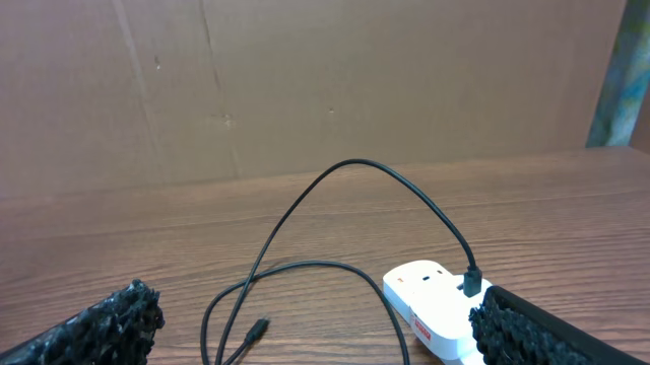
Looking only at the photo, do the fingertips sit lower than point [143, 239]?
Yes.
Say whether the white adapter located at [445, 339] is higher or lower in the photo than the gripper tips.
In the photo, the white adapter located at [445, 339] appears lower than the gripper tips.
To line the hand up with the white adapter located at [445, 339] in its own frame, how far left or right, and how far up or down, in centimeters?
Shift 8.6cm right and 12.6cm down.
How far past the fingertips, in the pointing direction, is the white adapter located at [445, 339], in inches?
That'd be 3.6in.
